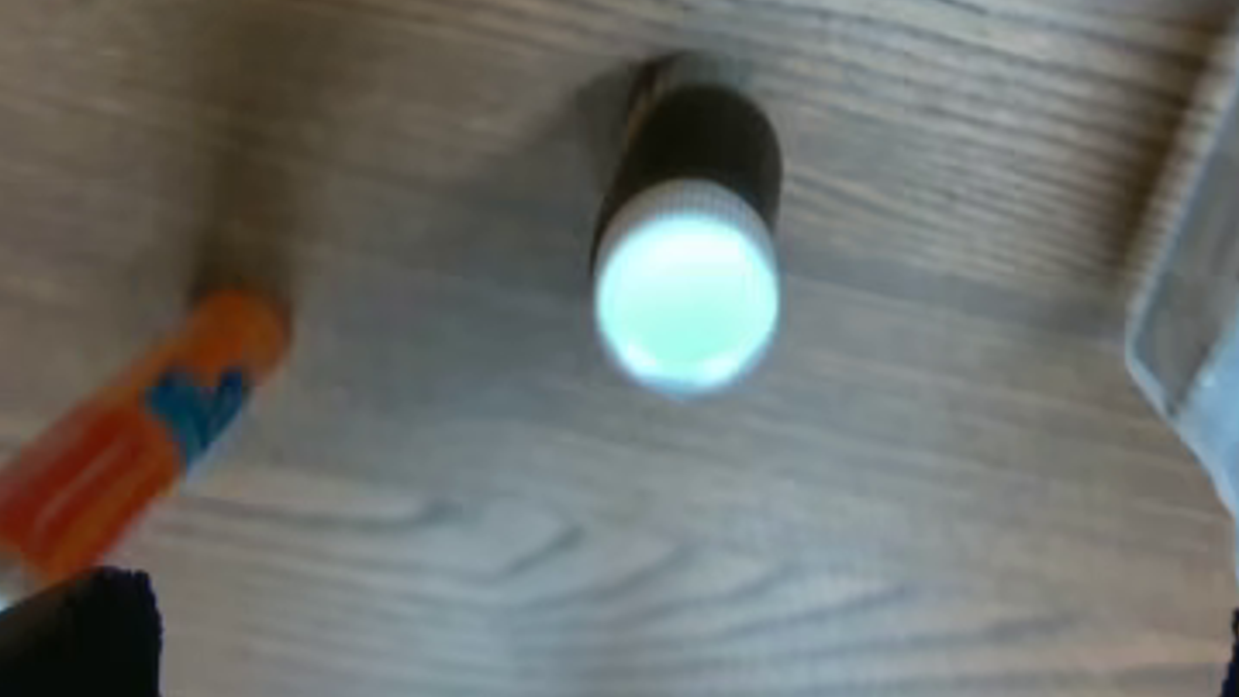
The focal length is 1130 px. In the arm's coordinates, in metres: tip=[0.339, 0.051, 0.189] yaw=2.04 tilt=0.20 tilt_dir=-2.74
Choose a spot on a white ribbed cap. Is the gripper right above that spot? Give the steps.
White ribbed cap: at (688, 288)
Spot straight below the gripper: (675, 319)
Offset right in the picture ~ 0.003 m
Offset up in the picture ~ 0.005 m
Picture right, in the arm's axes = (cos(yaw), sin(yaw)) = (cos(2.04), sin(2.04)) = (-0.452, 0.892)
Picture up, in the arm's axes = (-sin(yaw), cos(yaw)) = (-0.892, -0.452)
Move = offset right * picture right + offset up * picture up = 0.003 * (-0.452, 0.892) + 0.005 * (-0.892, -0.452) = (-0.006, 0.000) m
Goal = tip + move = (0.339, 0.051) + (-0.006, 0.000) = (0.333, 0.051) m
Distance to move = sqrt((-0.006)**2 + 0.000**2) = 0.006 m
Lined up (within 0.02 m)? 0.006 < 0.02, so yes
